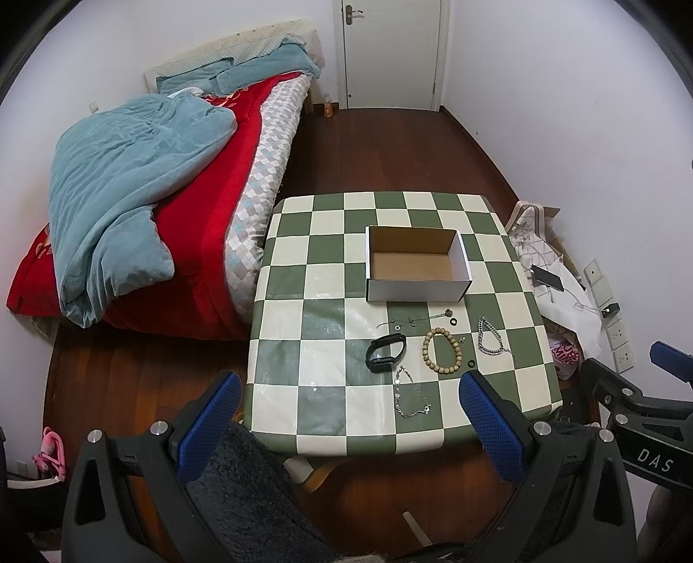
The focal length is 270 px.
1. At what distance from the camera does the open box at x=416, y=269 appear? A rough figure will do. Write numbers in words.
Twenty inches
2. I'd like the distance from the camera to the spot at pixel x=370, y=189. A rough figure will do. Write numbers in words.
Fifty-three inches
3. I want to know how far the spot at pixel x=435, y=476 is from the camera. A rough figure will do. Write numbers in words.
Twenty-six inches
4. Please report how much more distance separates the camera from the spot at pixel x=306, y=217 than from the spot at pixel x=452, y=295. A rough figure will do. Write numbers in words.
Six inches
